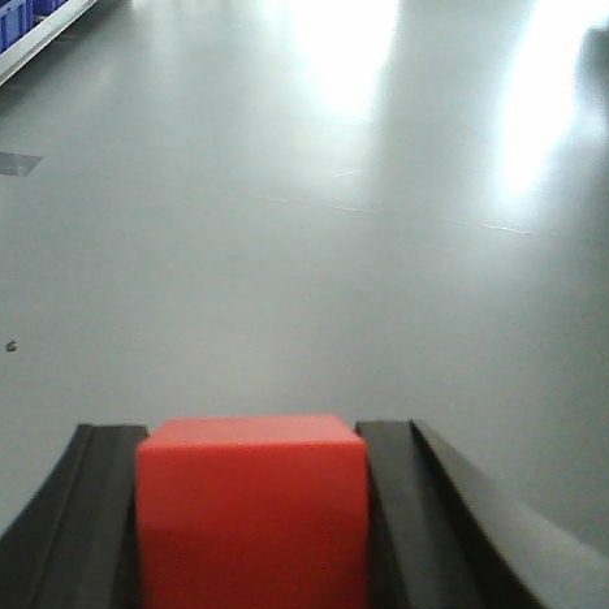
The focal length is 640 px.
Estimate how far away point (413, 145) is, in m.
2.27
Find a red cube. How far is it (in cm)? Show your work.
Pixel: (253, 501)
Edges: (137, 519), (367, 519)
Size in the image = 367 − 137 = 230 px
Physical size ≈ 3.4 cm
Depth = focal length × physical size ÷ size in the image = 640 × 3.4 ÷ 230 = 9.5 cm
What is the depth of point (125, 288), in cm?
166.6
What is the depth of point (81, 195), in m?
2.00
